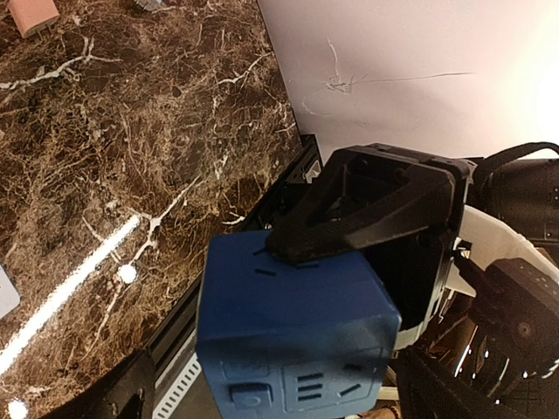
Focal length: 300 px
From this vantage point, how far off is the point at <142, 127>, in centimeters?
Roughly 33.6cm

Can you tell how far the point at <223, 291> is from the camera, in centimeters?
Roughly 8.8cm

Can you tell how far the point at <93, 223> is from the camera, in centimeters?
Roughly 28.7cm

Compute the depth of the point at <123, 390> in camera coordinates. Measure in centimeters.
Roughly 6.5cm

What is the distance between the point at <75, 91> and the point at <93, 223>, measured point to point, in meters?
Roughly 0.145m

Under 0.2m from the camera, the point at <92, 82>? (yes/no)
No

